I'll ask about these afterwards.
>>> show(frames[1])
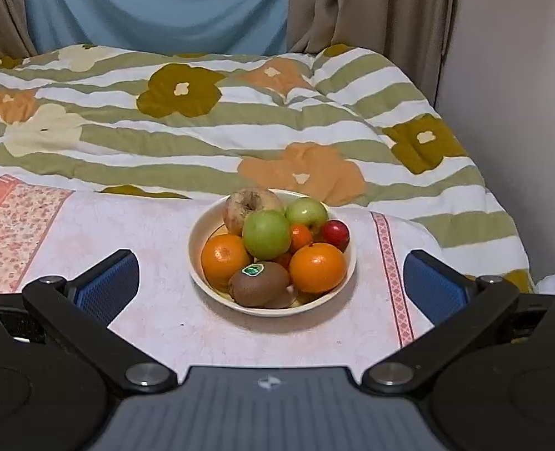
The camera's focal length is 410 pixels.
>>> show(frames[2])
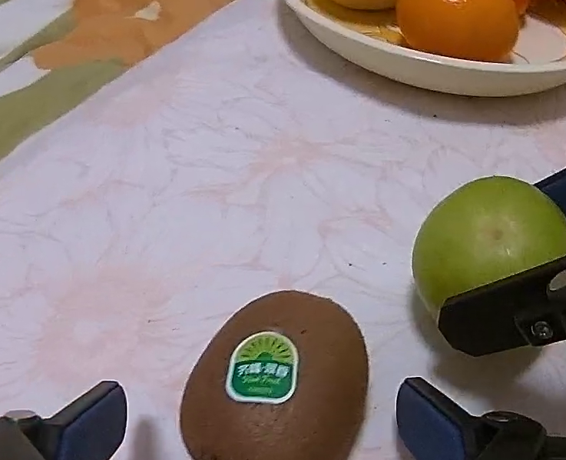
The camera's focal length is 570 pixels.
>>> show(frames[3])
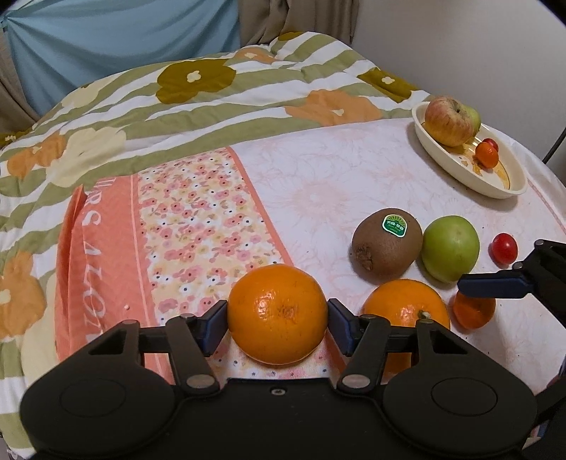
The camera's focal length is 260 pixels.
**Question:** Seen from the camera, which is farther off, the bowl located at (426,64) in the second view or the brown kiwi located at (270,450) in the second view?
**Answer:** The bowl.

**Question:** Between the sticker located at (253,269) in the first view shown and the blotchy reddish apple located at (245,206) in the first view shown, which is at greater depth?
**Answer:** The blotchy reddish apple.

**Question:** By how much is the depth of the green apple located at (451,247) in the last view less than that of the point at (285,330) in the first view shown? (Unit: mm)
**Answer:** 275 millimeters.

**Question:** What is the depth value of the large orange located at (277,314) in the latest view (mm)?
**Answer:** 127 millimeters.

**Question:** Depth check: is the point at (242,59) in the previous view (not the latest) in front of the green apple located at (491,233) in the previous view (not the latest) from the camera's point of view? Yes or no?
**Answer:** No.

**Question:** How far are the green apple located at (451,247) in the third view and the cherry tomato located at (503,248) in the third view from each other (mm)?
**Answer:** 99 millimeters.

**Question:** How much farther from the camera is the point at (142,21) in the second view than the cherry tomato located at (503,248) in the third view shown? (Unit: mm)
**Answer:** 443 millimeters.

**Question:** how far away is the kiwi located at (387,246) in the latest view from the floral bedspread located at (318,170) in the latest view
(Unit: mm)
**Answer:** 122 millimeters.

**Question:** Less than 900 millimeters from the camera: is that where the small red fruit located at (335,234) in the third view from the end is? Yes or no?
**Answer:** Yes.

